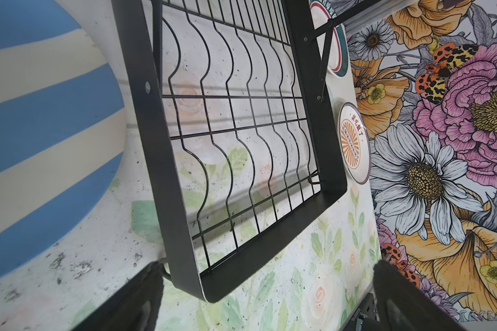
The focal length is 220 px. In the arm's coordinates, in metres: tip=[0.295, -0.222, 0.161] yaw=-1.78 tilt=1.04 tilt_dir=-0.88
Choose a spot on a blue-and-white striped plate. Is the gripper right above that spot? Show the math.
Blue-and-white striped plate: at (37, 127)
Where the gripper would land: (145, 247)
Error right in the picture ≈ -0.083 m
Error up in the picture ≈ 0.082 m
Picture right, in the arm's axes = (cos(yaw), sin(yaw)) = (cos(-1.78), sin(-1.78)) = (-0.208, -0.978)
Picture up, in the arm's axes = (-sin(yaw), cos(yaw)) = (0.978, -0.208)
Move = error right × picture right + error up × picture up = -0.083 × (-0.208, -0.978) + 0.082 × (0.978, -0.208) = (0.097, 0.064) m
Target = tip + move = (0.295, -0.222) + (0.097, 0.064) = (0.392, -0.158) m
Distance to move = √(0.097² + 0.064²) = 0.116 m
Lined up (within 0.02 m)? 0.116 ≥ 0.02, so no
